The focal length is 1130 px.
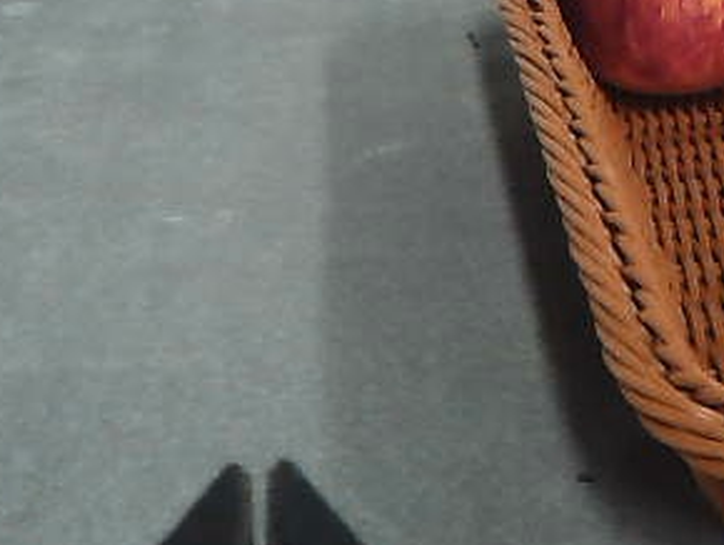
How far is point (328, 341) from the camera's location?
321 millimetres

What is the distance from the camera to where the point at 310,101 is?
17.15 inches

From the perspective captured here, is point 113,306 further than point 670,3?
No

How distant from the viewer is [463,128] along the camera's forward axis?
41.3 cm

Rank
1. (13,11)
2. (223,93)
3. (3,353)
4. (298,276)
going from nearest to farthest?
(3,353), (298,276), (223,93), (13,11)

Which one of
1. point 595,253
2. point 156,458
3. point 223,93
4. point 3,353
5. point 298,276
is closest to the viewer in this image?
point 595,253

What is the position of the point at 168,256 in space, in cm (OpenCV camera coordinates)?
(-6.1, -0.5, 35.5)

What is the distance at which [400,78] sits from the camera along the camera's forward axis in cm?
44.8

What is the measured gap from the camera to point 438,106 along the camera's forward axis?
42.8 centimetres

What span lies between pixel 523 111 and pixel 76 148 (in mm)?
166

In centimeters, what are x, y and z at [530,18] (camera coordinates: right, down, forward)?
(5.1, -7.7, 34.7)

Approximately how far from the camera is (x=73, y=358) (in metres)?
0.317

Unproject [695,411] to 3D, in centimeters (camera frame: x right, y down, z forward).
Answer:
(5.9, 2.5, 21.0)

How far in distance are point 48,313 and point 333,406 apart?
0.313ft

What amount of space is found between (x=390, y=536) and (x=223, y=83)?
9.37 inches

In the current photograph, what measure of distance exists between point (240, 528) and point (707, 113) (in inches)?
12.71

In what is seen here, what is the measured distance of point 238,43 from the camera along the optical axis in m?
0.480

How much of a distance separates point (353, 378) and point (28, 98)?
0.215 m

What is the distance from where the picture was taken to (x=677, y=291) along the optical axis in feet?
1.043

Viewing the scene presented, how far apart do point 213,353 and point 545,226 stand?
11.5cm

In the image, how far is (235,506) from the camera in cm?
11.2

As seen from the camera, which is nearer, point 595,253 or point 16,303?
point 595,253

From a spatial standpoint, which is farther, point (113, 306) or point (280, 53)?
point (280, 53)
